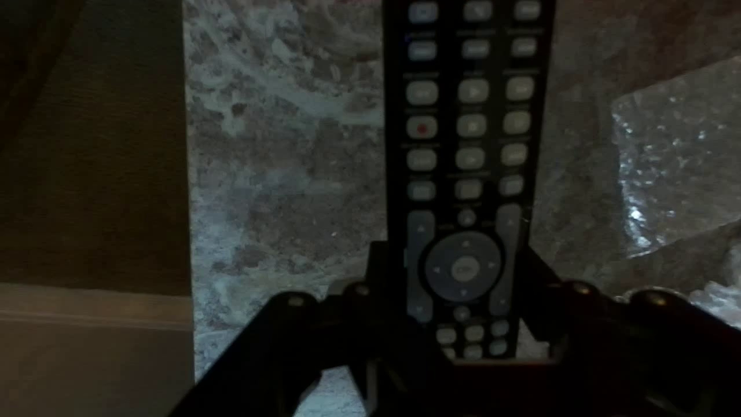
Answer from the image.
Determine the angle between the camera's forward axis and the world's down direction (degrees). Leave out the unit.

25

